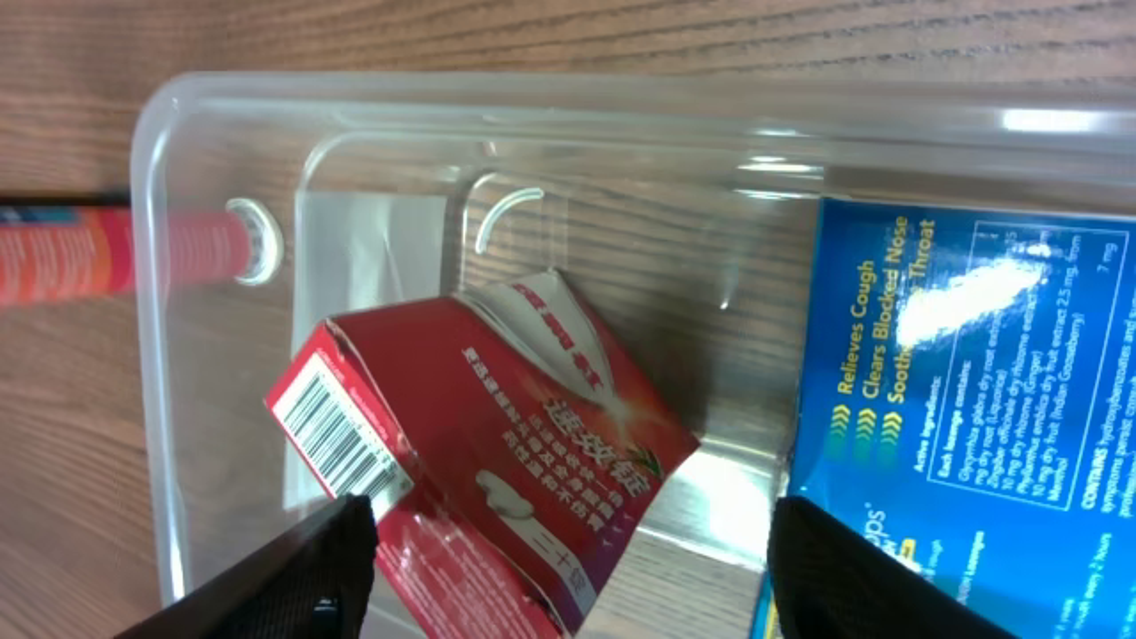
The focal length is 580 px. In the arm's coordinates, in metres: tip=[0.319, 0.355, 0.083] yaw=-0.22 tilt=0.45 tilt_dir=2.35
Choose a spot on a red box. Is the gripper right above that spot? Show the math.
Red box: pixel (467, 407)
Going straight down, the gripper lands at: (676, 379)
Gap right in the image ~ -0.027 m
Gap up in the image ~ 0.012 m (as if seen from straight overhead; perspective puts the point's pixel below the landing spot)
Image right, in the arm's axes = (cos(yaw), sin(yaw)) = (cos(-0.22), sin(-0.22)) = (0.976, -0.218)
Image up, in the arm's axes = (-sin(yaw), cos(yaw)) = (0.218, 0.976)
Move = gap right * image right + gap up * image up = -0.027 * (0.976, -0.218) + 0.012 * (0.218, 0.976) = (-0.024, 0.018) m
Target = tip + move = (0.319, 0.355) + (-0.024, 0.018) = (0.295, 0.373) m
Distance to move = sqrt((-0.024)**2 + 0.018**2) = 0.030 m
Lined up (within 0.02 m)? 0.030 >= 0.02, so no
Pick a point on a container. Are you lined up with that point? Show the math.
Container: pixel (444, 183)
Going straight down, the gripper lands at: (676, 379)
Gap right in the image ~ -0.083 m
Gap up in the image ~ 0.059 m
Image right, in the arm's axes = (cos(yaw), sin(yaw)) = (cos(-0.22), sin(-0.22)) = (0.976, -0.218)
Image up, in the arm's axes = (-sin(yaw), cos(yaw)) = (0.218, 0.976)
Move = gap right * image right + gap up * image up = -0.083 * (0.976, -0.218) + 0.059 * (0.218, 0.976) = (-0.068, 0.076) m
Target = tip + move = (0.319, 0.355) + (-0.068, 0.076) = (0.251, 0.431) m
Distance to move = sqrt((-0.068)**2 + 0.076**2) = 0.102 m
Lined up (within 0.02 m)? 0.102 >= 0.02, so no
